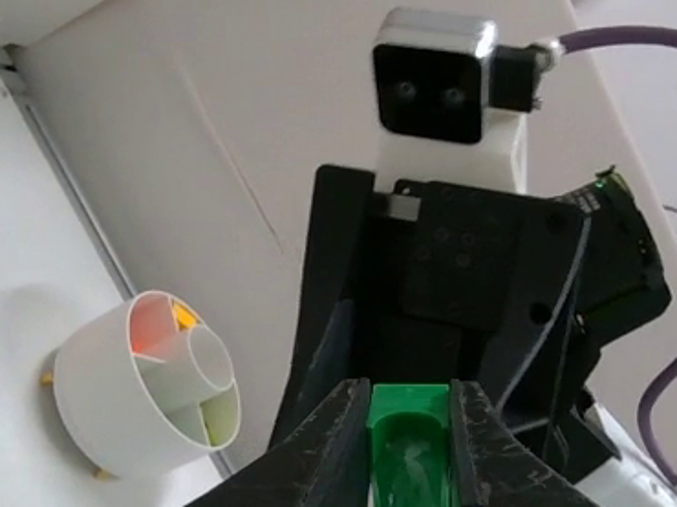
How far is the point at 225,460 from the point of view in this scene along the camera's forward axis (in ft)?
2.750

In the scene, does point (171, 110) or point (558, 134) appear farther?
point (171, 110)

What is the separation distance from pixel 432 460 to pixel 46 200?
0.694 metres

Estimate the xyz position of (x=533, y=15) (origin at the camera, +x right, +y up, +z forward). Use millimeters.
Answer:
(204, 247, 745)

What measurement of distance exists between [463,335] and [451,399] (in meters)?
0.135

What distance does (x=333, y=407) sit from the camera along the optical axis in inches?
4.83

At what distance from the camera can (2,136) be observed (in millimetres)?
743

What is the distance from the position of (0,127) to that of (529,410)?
658mm

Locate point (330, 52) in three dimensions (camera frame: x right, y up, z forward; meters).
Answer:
(-0.006, 0.215, 0.797)

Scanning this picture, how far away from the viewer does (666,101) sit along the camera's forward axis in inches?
77.24

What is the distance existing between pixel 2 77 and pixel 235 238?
0.286 meters

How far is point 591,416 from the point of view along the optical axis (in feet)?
1.226

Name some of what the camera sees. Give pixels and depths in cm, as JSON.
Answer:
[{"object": "dark green lego", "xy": [408, 460], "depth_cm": 13.4}]

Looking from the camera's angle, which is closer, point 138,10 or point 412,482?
point 412,482

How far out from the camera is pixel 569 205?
0.241 meters

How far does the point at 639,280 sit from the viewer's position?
0.311m

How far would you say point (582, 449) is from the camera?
1.131 feet

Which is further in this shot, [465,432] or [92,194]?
[92,194]
